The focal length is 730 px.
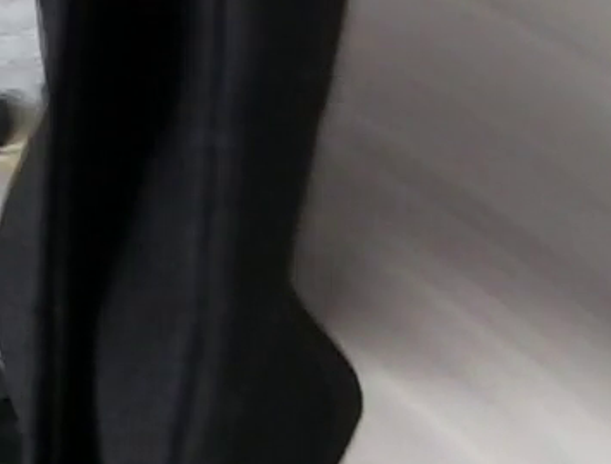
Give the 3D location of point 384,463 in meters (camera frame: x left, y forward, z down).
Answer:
(-0.044, 0.363, 0.119)

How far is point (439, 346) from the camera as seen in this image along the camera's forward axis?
0.378m

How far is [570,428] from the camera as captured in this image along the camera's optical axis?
0.338m

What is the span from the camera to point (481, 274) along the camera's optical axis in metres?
0.385

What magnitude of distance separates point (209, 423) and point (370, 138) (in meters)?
0.390

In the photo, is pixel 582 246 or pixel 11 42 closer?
pixel 582 246

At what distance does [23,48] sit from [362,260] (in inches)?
14.86

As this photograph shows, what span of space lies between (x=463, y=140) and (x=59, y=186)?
37.7 cm

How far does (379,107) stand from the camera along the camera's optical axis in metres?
0.446

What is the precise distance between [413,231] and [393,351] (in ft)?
0.226

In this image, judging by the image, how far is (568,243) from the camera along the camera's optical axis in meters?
0.374

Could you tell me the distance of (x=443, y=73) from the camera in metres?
0.439

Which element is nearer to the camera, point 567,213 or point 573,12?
point 567,213

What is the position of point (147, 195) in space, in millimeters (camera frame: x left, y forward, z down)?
(14, 64, -3)

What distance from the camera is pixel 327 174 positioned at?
1.445ft

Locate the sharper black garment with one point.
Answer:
(188, 146)

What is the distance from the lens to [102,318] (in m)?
0.069

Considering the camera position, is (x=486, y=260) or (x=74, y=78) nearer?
(x=74, y=78)
